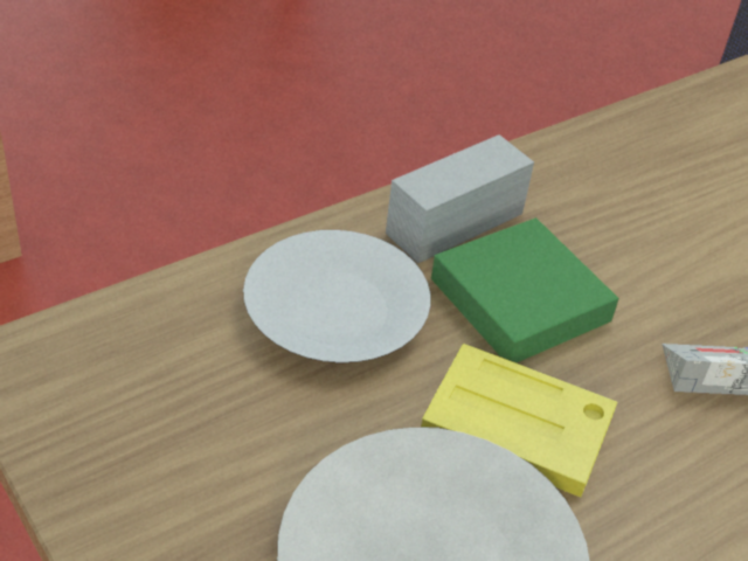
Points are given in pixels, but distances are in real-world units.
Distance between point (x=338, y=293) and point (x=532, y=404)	180 millimetres
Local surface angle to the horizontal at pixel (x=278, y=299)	29°
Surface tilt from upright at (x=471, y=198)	1°
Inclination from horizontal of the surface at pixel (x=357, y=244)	31°
